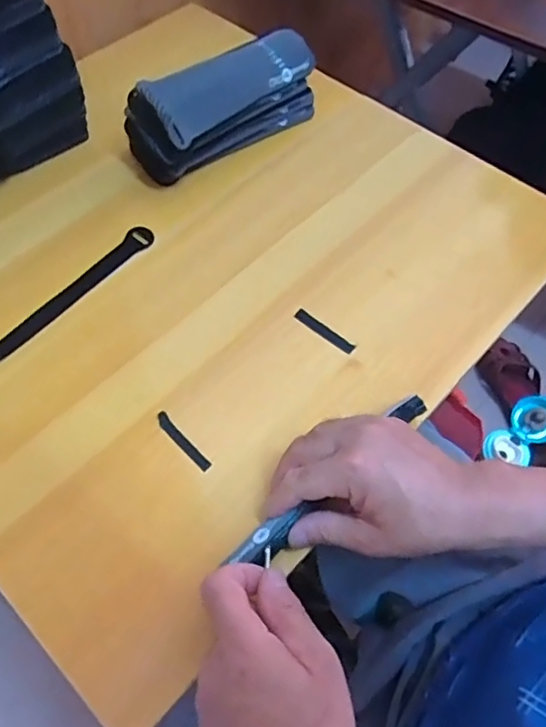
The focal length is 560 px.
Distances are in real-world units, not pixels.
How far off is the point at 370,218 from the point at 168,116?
0.217 m

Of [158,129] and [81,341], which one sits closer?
[81,341]

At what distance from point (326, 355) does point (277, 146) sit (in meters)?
0.281

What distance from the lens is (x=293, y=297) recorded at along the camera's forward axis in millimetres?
505

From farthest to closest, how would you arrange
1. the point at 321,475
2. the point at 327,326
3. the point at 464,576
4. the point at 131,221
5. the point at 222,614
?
the point at 131,221, the point at 327,326, the point at 464,576, the point at 321,475, the point at 222,614

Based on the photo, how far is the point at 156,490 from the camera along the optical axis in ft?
1.360

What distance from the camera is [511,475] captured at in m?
0.348

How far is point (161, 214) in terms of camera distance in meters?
0.563

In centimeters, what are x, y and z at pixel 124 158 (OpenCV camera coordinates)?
(-15.9, -21.9, 59.6)

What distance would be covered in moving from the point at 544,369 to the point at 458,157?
0.652 m

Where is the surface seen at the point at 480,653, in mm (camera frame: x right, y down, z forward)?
(136, 189, 364)

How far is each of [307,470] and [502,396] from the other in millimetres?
764

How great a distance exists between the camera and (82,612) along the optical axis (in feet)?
1.202

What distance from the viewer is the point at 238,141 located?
59.8 cm

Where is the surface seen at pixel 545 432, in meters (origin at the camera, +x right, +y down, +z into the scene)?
(0.360, 0.092, 0.737)

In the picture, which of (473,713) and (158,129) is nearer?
(473,713)

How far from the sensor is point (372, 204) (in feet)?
1.858

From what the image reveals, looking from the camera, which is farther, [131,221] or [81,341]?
[131,221]

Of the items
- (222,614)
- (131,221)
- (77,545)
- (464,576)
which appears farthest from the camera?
(131,221)

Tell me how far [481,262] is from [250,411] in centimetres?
28.2

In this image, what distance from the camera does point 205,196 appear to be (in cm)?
59.2

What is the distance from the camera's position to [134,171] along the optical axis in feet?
1.922

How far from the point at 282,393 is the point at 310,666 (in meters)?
0.213
